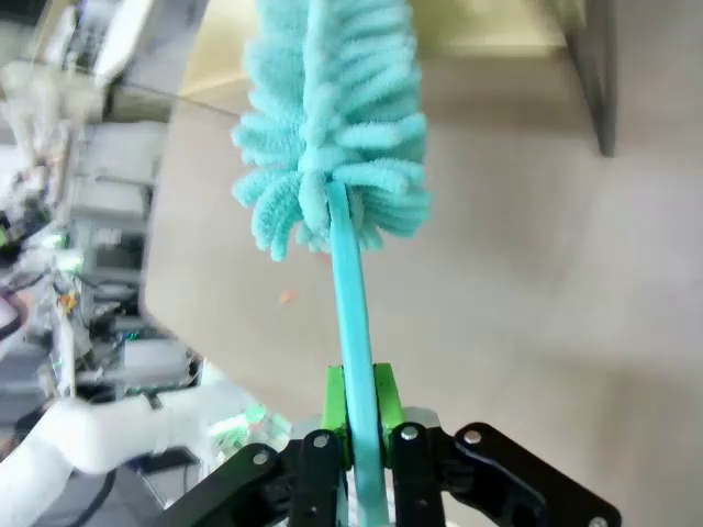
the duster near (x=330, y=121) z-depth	15.1 centimeters
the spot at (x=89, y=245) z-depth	172.3 centimeters
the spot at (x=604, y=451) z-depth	24.8 centimeters
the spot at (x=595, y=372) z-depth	26.3 centimeters
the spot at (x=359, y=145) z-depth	15.2 centimeters
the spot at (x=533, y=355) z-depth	29.9 centimeters
